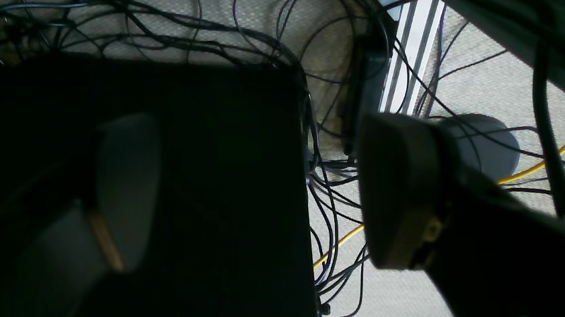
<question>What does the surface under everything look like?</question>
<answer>A pale grey, finely textured surface</answer>
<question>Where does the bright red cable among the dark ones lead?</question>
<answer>There's no bright red cable; the bright one is yellow.</answer>
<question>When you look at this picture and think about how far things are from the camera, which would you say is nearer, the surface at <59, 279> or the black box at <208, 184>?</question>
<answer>The surface at <59, 279></answer>
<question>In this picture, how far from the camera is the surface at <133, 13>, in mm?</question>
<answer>Roughly 599 mm</answer>
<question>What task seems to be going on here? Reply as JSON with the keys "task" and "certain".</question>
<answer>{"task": "reaching in among tangled cables, perhaps to handle one or something near them", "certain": false}</answer>
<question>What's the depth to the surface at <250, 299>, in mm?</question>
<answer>Roughly 277 mm</answer>
